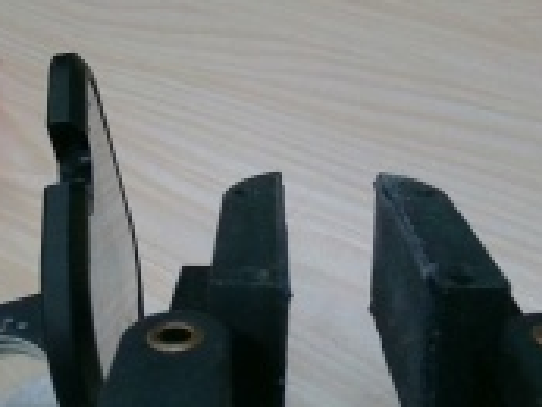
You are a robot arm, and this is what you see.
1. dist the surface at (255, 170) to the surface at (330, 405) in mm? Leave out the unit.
118
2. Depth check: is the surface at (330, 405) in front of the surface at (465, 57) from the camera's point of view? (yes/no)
Yes
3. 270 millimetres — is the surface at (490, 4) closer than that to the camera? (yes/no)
No
